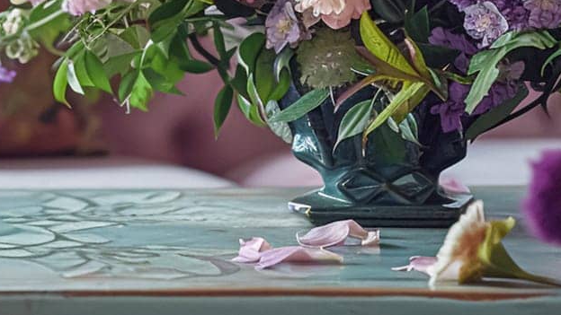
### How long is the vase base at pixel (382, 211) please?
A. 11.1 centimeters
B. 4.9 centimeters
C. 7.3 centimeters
A

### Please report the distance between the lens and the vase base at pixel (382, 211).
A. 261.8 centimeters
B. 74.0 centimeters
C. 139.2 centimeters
C

